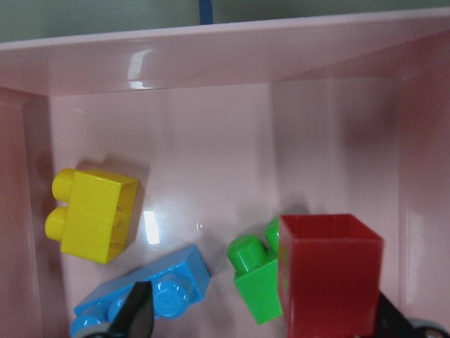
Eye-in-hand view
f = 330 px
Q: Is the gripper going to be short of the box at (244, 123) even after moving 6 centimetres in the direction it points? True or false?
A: True.
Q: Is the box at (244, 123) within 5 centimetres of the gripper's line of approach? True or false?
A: False.
